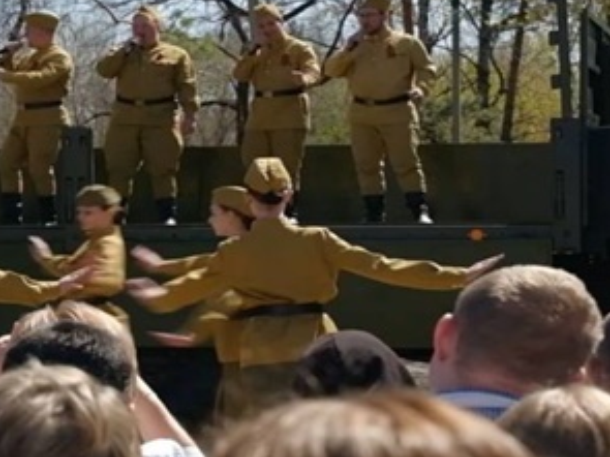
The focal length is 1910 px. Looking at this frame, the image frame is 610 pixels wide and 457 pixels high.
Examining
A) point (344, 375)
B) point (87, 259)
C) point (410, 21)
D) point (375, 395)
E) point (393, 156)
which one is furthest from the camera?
point (410, 21)

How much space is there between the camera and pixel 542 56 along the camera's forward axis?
158 feet

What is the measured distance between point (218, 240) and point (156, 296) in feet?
8.15

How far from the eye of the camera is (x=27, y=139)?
12.0 metres

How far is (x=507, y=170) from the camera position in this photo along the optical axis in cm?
1149

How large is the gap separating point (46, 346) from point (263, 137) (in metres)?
8.05

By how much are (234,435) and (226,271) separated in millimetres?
6856

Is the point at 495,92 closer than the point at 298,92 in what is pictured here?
No

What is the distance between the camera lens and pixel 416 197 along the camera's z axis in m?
11.5

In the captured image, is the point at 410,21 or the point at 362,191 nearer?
the point at 362,191

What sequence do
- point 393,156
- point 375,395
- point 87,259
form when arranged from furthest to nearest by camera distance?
point 393,156, point 87,259, point 375,395

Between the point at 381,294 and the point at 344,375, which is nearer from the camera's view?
the point at 344,375

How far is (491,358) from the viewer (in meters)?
3.93

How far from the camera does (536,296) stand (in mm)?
3932

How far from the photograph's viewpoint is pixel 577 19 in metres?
10.9

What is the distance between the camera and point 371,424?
4.77 ft

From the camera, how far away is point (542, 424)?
2635 mm

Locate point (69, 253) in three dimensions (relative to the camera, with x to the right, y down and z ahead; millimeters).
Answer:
(-1356, 143, 10951)

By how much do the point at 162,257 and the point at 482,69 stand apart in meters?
33.0

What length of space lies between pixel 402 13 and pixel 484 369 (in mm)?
37058

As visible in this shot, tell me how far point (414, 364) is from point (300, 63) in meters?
2.07

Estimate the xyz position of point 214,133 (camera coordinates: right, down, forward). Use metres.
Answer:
(-2.09, -2.19, 44.01)

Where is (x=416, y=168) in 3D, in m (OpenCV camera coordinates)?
(0.67, -0.36, 11.50)
